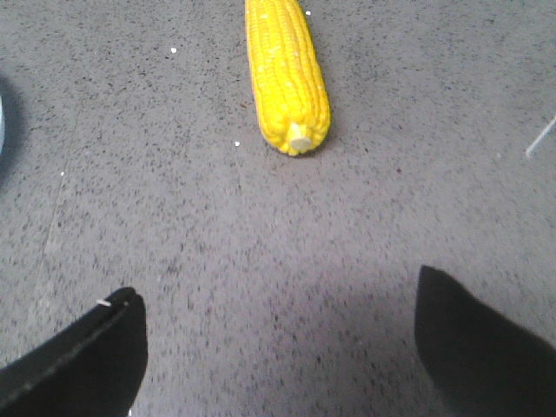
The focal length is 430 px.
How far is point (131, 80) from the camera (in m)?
0.342
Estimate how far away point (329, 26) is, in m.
0.371
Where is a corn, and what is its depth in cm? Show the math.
Position in the image: (287, 77)
Opposite edges: (252, 80), (319, 69)
Size in the image = √((319 − 252)² + (80 − 69)²) = 68 px
Actual size ≈ 4.8 cm
Distance from the camera = focal length × actual size ÷ size in the image = 430 × 4.8 ÷ 68 = 30.4 cm
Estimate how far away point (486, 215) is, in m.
0.294
